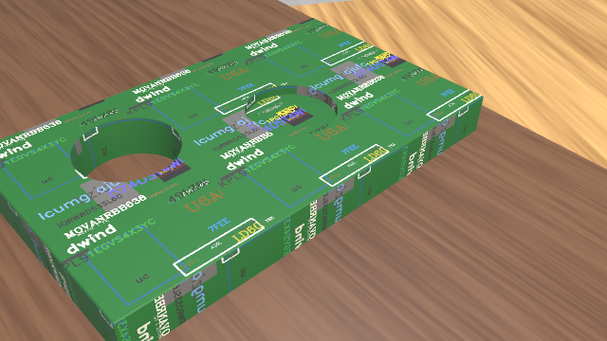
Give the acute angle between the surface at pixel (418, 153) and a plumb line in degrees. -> 0
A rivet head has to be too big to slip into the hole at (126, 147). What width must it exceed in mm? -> 47
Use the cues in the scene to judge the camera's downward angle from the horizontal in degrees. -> 38
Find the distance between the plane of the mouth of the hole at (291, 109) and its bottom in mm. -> 5
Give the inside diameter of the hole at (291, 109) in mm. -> 45
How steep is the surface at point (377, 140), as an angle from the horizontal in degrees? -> 0
